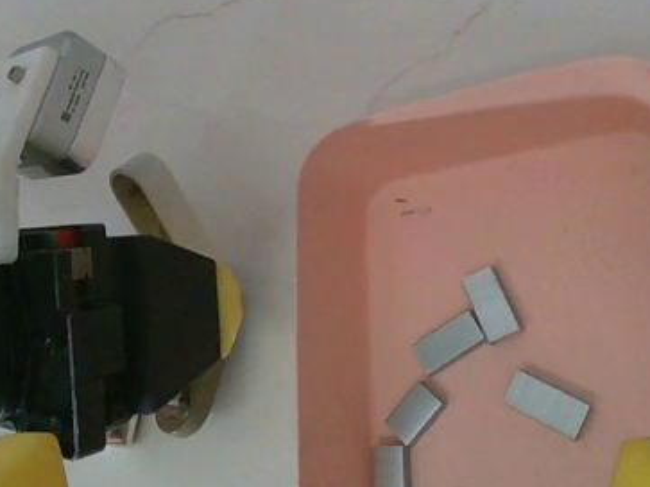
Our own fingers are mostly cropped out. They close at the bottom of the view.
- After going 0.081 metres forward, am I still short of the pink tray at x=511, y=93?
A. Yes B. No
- A
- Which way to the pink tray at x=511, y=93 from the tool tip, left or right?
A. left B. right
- B
